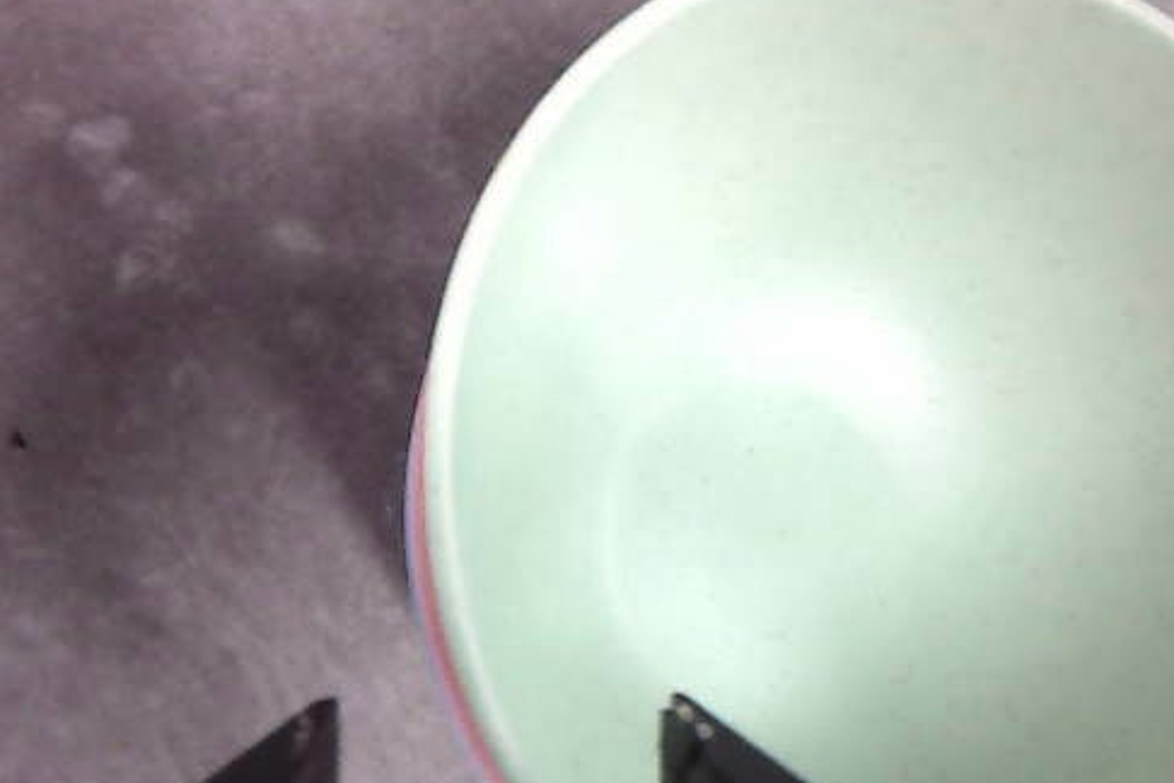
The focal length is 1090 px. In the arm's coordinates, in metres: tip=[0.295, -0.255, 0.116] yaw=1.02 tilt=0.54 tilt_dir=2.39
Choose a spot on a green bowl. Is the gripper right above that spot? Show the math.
Green bowl: pixel (839, 412)
Going straight down, the gripper lands at: (501, 734)
Error right in the picture ≈ 0.081 m
Error up in the picture ≈ 0.064 m
Picture right, in the arm's axes = (cos(yaw), sin(yaw)) = (cos(1.02), sin(1.02)) = (0.523, 0.852)
Picture up, in the arm's axes = (-sin(yaw), cos(yaw)) = (-0.852, 0.523)
Move = error right · picture right + error up · picture up = 0.081 · (0.523, 0.852) + 0.064 · (-0.852, 0.523) = (-0.012, 0.102) m
New position = tip + move = (0.295, -0.255) + (-0.012, 0.102) = (0.283, -0.153) m
Distance to move = √((-0.012)² + 0.102²) = 0.103 m
Lined up (within 0.02 m)? 0.103 ≥ 0.02, so no
